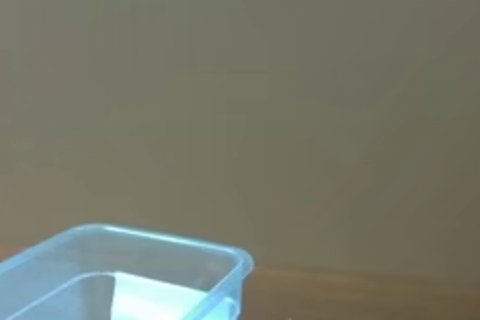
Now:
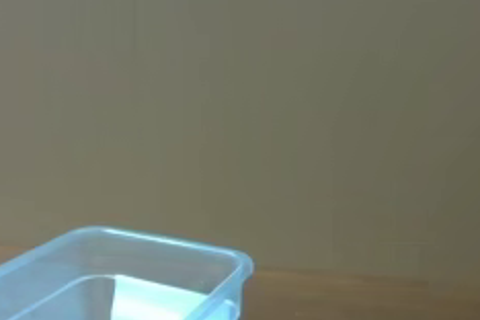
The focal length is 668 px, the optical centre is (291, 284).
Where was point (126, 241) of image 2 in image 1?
[126, 238]
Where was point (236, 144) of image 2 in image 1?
[237, 141]
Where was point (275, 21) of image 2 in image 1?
[276, 17]
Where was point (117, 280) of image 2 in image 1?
[118, 277]
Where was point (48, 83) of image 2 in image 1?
[48, 80]
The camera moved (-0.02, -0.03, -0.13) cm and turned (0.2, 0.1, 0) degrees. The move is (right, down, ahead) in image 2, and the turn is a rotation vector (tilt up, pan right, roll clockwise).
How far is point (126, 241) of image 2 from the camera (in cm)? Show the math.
Match in image 1: (126, 238)
Lens distortion: small
Without the rotation = (126, 238) rotated by (-0.2, -0.1, 0) degrees = (125, 240)
Shift in x = 125 − 126 = -1 px, too small to triangulate
Estimated depth ≈ 44.2 cm
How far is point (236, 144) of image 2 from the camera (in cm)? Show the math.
Match in image 1: (237, 141)
Lens distortion: small
Without the rotation = (237, 141) rotated by (-0.2, -0.1, 0) degrees = (236, 143)
Shift in y = 143 − 144 = -1 px, too small to triangulate
Estimated depth ≈ 60.3 cm
